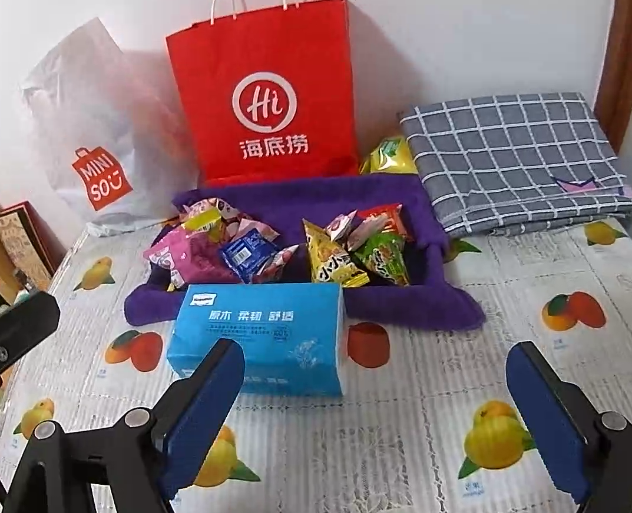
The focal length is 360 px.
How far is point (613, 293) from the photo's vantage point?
31.3 cm

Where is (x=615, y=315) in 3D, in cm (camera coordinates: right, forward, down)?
(32.3, 29.3, 6.9)

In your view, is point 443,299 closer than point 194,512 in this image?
No

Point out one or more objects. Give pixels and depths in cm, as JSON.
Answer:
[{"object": "red paper bag", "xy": [266, 93], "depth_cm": 41.9}, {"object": "purple cloth tray", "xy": [428, 234], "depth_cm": 38.6}, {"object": "yellow snack bag", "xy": [390, 155], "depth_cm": 49.6}, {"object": "white Miniso bag", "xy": [92, 128], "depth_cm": 40.1}, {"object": "folded checked cloth", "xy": [516, 157], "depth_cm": 45.5}, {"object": "blue tissue pack", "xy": [260, 337], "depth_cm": 29.3}]

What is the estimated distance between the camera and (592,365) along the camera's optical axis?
0.26 metres

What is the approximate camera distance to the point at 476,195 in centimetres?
42.1

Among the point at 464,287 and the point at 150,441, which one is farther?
the point at 464,287

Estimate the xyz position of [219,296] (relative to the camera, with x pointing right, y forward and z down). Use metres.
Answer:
(-0.091, 0.331, 0.038)

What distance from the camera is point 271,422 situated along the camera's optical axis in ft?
0.97

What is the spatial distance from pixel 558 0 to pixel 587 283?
0.44 metres

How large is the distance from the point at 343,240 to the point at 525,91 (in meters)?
0.42

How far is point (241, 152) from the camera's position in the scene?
0.49m

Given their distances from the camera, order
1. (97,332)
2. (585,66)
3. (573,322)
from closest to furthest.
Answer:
(573,322)
(97,332)
(585,66)

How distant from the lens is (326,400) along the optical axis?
0.30m

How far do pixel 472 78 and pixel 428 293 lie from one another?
1.245ft

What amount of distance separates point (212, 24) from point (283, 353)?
0.37 meters

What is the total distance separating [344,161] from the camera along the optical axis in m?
0.49

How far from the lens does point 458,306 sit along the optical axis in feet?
1.06
